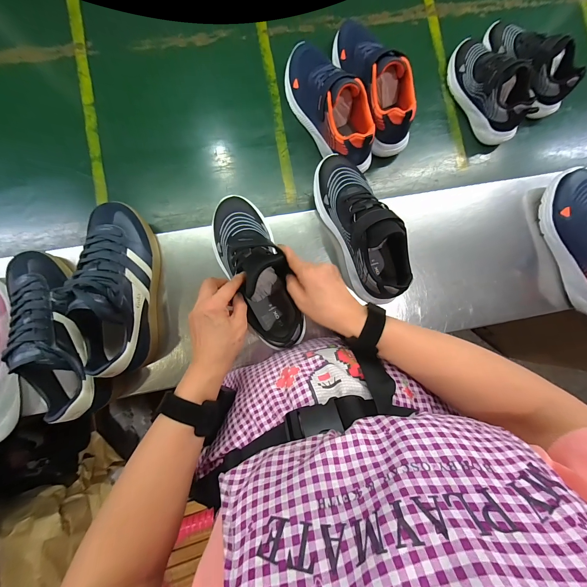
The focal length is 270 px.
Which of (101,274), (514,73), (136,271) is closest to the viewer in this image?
(101,274)

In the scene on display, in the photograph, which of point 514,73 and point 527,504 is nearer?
point 527,504

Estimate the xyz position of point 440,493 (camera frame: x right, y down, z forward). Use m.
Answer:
(0.088, 0.120, 0.160)

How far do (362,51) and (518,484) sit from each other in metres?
0.625

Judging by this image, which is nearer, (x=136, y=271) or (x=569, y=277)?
(x=136, y=271)

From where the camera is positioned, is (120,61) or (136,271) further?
(120,61)

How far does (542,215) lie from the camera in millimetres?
514

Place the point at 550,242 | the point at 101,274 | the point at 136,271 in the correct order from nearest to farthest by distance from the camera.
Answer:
the point at 101,274, the point at 136,271, the point at 550,242

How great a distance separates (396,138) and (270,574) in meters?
0.576

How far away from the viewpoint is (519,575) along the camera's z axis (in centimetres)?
12.8

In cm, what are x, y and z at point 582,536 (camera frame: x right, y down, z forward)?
(15.0, 12.6, 13.8)

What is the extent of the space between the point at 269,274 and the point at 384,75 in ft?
1.316

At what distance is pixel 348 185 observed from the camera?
1.410 ft

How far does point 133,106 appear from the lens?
514 mm

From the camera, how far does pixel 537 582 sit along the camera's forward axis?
12.6 cm

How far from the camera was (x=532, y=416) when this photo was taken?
9.63 inches

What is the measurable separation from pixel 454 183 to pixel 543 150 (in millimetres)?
230

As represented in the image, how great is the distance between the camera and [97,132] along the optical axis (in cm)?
50.4

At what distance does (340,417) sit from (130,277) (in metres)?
0.352

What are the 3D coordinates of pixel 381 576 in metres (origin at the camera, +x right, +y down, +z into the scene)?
(0.044, 0.141, 0.133)

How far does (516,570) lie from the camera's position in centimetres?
12.9

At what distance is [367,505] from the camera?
0.547ft

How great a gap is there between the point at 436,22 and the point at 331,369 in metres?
0.740
